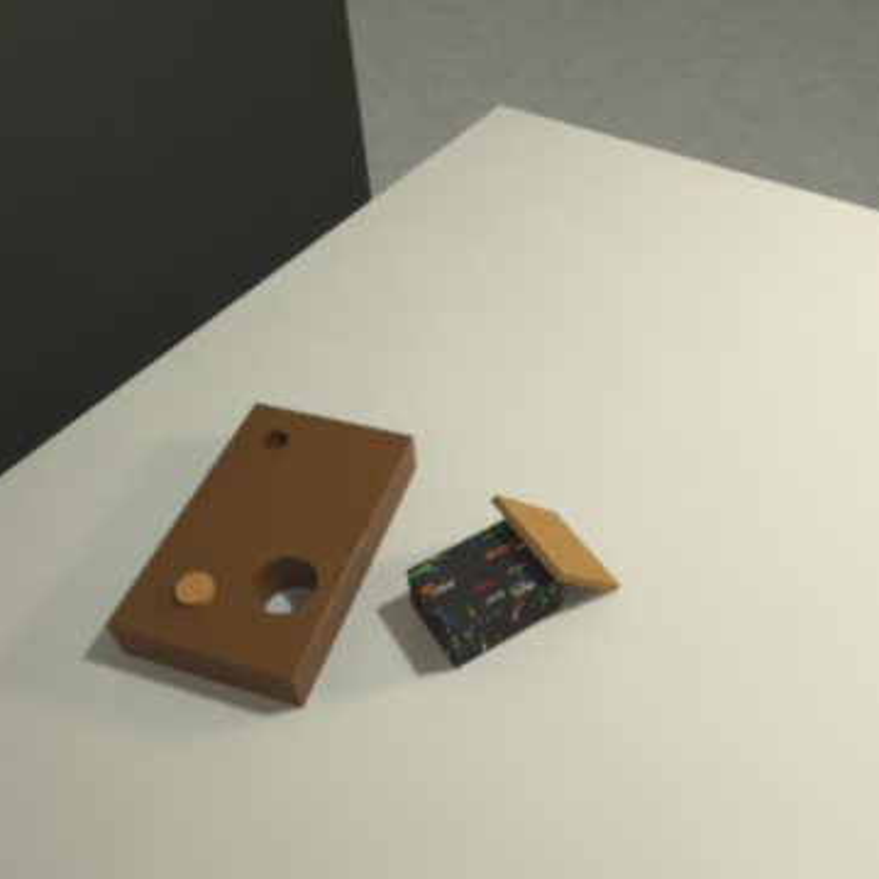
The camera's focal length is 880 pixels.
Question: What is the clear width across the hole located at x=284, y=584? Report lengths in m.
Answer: 0.046

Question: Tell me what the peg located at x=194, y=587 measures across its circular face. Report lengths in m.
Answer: 0.025

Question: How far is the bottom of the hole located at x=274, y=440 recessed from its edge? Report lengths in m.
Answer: 0.012

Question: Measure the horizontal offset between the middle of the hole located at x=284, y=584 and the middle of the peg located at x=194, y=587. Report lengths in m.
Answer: 0.060

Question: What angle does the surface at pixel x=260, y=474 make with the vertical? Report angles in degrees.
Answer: 90

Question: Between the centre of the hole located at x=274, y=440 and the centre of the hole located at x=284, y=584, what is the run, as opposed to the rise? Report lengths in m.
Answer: 0.137

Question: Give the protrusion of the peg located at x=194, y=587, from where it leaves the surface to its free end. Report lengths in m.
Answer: 0.007

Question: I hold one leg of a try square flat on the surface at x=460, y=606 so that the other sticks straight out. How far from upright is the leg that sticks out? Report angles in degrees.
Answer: 0

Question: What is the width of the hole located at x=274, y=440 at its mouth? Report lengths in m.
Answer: 0.022

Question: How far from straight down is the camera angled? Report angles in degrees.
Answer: 43

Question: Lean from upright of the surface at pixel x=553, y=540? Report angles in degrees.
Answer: 44

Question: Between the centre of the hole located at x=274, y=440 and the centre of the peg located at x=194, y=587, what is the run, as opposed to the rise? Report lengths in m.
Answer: 0.144

